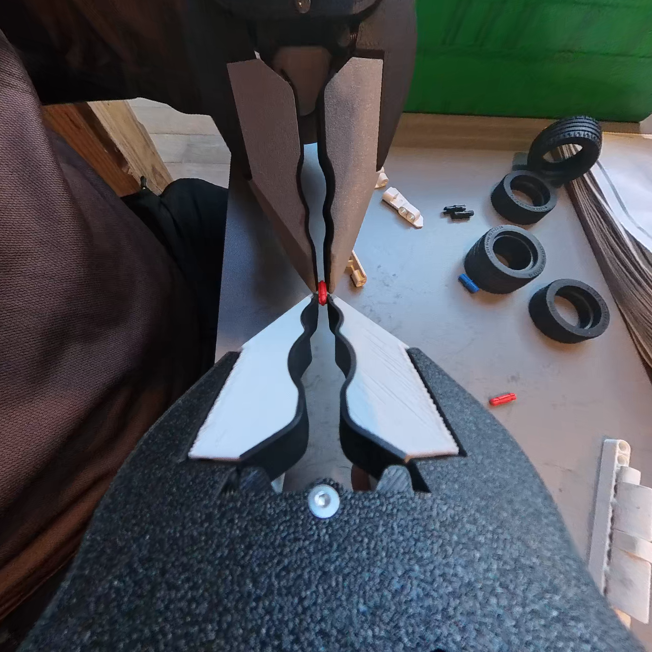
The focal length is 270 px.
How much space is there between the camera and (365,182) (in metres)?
0.13

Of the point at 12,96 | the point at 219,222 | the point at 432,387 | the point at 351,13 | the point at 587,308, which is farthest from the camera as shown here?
the point at 219,222

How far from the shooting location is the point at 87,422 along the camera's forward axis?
145mm

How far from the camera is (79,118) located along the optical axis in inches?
21.85

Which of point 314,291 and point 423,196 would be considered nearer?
point 314,291

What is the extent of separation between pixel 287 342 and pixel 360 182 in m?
0.09

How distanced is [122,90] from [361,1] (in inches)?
9.62

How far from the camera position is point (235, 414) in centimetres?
7.3

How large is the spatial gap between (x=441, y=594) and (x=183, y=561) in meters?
0.04

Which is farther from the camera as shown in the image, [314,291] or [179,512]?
[314,291]

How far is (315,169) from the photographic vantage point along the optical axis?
222 millimetres

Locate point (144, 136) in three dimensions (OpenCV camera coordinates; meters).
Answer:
(-0.491, -0.512, 0.740)

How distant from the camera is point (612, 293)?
199mm

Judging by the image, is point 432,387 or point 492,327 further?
point 492,327

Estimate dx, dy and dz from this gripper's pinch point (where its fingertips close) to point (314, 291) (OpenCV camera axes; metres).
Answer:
(-0.006, -0.006, 0.002)

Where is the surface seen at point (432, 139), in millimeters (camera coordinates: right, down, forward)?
(94, -166, 243)

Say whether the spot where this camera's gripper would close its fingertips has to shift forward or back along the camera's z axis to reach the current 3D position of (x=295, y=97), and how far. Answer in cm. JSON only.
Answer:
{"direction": "back", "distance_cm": 3.9}

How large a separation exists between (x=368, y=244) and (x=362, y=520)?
180 millimetres

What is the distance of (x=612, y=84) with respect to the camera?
233mm

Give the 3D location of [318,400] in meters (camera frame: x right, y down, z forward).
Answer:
(-0.004, 0.044, 0.161)

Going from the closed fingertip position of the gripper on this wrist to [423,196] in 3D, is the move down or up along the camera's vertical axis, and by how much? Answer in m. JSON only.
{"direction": "up", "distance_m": 0.090}

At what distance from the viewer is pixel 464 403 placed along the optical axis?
0.253 ft

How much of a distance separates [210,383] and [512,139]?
12.73 inches

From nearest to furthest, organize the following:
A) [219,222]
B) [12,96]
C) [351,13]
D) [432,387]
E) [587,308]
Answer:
[432,387], [351,13], [12,96], [587,308], [219,222]

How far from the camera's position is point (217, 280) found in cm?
29.4

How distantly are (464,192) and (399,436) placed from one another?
0.23 metres

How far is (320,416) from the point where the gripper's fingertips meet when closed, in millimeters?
66
